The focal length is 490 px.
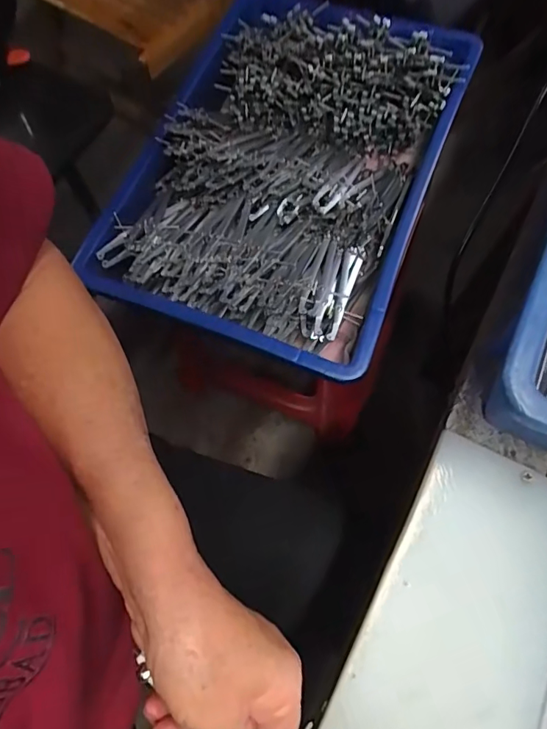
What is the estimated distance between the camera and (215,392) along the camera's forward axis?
1.04 m

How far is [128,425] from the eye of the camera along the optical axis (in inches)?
9.63

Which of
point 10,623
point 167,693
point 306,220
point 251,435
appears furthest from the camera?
point 251,435

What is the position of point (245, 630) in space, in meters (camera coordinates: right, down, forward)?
(-0.013, 0.119, 0.221)

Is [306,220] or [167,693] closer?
[167,693]

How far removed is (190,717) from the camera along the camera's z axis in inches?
7.96

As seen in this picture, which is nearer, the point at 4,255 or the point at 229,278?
the point at 4,255

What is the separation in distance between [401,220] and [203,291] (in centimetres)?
19.7

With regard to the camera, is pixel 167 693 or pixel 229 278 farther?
pixel 229 278

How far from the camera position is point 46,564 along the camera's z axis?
0.652ft

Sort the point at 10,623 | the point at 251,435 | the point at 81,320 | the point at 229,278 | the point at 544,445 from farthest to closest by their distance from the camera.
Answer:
the point at 251,435 > the point at 229,278 > the point at 544,445 > the point at 81,320 > the point at 10,623

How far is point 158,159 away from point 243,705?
454 mm

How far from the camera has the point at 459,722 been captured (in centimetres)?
24.6

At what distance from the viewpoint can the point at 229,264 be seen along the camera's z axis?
1.452 feet

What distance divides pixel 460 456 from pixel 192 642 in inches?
6.81

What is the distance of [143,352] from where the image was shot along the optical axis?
3.399ft

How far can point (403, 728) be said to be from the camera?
0.795 ft

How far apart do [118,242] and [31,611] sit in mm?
354

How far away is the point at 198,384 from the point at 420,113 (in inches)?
28.89

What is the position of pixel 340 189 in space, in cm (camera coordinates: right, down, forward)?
(6.7, -17.8, 48.8)

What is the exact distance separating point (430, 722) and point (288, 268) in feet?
1.11

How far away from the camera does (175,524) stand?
22.9cm

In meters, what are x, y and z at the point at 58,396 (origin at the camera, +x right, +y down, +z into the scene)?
(-0.106, 0.016, 0.237)
